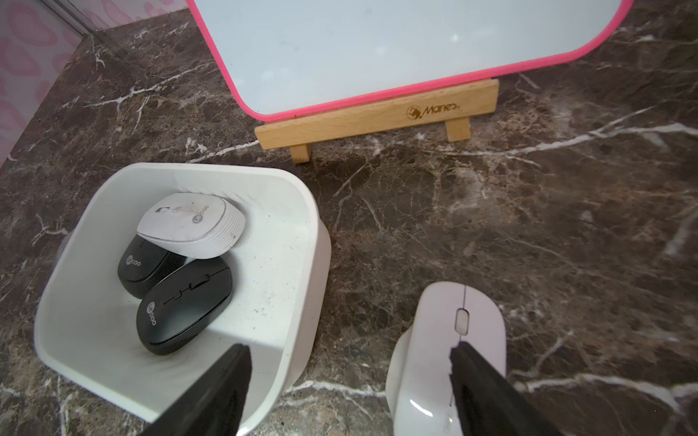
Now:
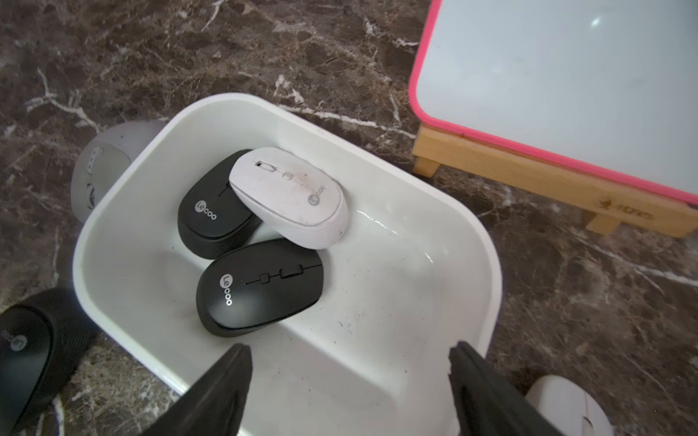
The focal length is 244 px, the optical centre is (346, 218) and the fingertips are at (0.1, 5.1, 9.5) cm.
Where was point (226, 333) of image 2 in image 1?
[164, 350]
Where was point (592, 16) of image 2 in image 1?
out of view
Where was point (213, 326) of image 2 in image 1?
[152, 348]
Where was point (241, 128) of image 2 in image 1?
[147, 189]
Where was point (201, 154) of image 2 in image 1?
[126, 221]
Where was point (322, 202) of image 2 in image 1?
[205, 218]
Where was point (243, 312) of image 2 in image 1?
[168, 327]
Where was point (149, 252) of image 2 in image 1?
[105, 312]
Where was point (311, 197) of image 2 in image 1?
[195, 217]
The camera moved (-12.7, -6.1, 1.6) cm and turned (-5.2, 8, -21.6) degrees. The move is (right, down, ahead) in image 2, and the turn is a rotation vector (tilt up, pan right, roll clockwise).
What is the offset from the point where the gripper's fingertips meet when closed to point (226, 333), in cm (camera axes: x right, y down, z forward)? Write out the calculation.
Same point in image 1: (164, 350)
Lens distortion: small
With the camera's turn undone = (164, 350) rotated by (5.2, -8, 21.6) degrees = (75, 250)
Disparity in x = 75 - 226 = -151 px
Pixels from centre = 75 - 346 = -271 px
Depth = (focal length * move right - pixels from centre * move ahead) / disparity = (244 * (-12.7) - (-271) * 1.6) / (-151) = (-3098.8 - (-433.6)) / (-151) = -2665.2 / (-151) = 17.7 cm
Right of the camera ~ -8.7 cm
Down from the camera ~ 7.8 cm
Offset = (right, down, depth) - fingertips = (-8.7, 7.8, 17.7) - (0.1, 5.1, 9.5) = (-8.8, 2.7, 8.2) cm
Is that point where the fingertips would close? no
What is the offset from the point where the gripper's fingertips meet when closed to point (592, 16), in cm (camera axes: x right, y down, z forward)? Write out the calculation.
Same point in image 1: out of view, so can't triangulate
Estimated depth ~ 13.1 cm
Right of the camera ~ 13.2 cm
Down from the camera ~ -10.2 cm
Offset = (right, down, depth) - fingertips = (13.2, -10.2, 13.1) - (0.1, 5.1, 9.5) = (13.1, -15.3, 3.6) cm
Is that point where the fingertips would close? no
